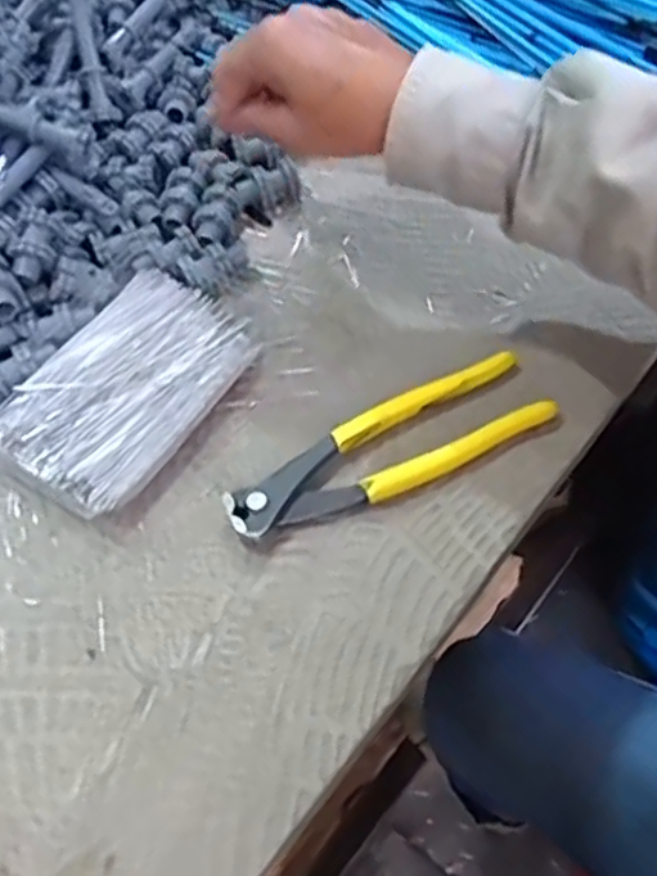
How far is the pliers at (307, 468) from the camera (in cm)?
39.0
